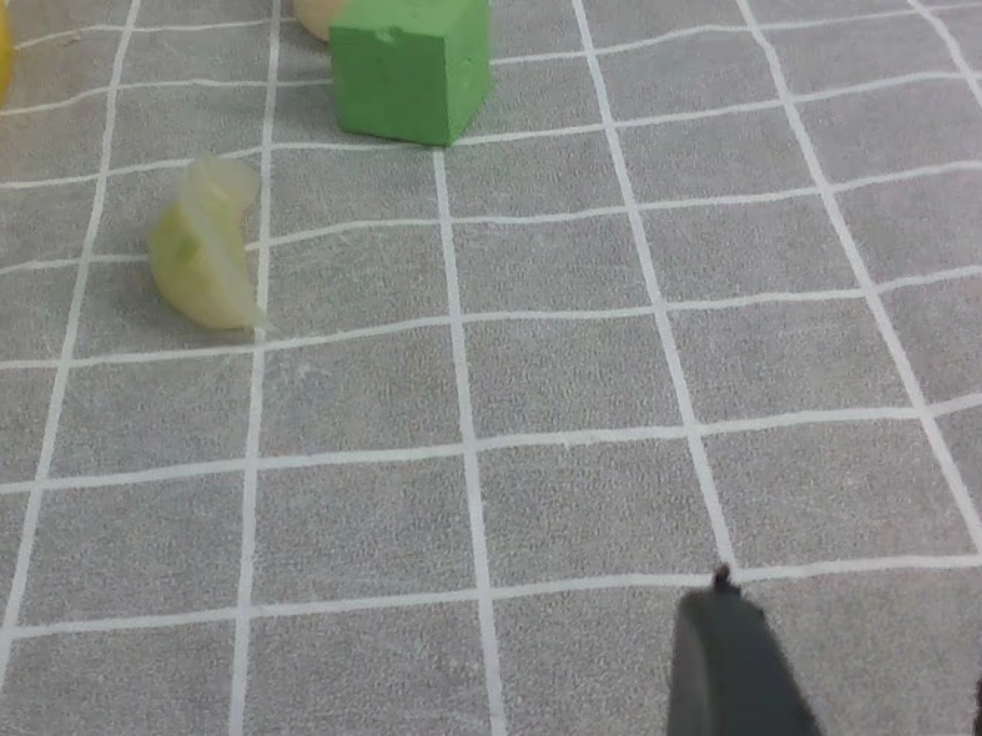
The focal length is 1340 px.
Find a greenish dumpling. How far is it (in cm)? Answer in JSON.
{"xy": [206, 246], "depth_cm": 32.9}
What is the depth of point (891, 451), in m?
0.281
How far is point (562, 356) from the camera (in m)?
0.313
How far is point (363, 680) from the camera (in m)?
0.256
